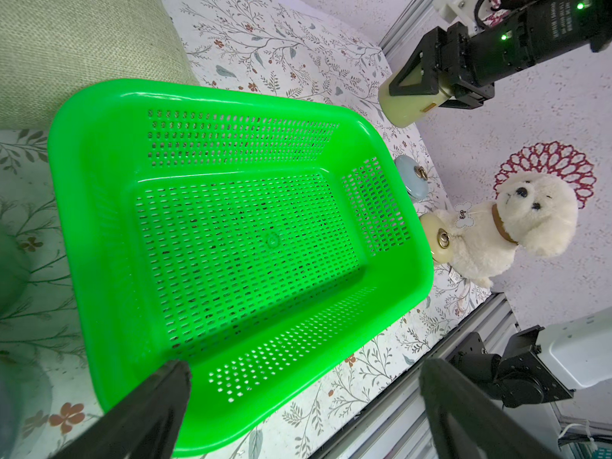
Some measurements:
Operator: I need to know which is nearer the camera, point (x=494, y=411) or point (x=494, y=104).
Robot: point (x=494, y=411)
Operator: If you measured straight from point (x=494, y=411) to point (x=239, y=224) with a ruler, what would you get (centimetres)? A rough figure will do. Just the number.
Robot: 29
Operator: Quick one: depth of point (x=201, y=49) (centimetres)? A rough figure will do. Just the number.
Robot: 38
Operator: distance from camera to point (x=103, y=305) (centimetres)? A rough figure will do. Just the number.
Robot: 16
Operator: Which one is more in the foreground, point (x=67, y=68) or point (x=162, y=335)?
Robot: point (x=67, y=68)
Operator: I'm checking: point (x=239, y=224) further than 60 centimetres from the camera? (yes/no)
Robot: no
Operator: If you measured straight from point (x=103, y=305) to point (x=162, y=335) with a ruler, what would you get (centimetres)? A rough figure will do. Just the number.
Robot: 9
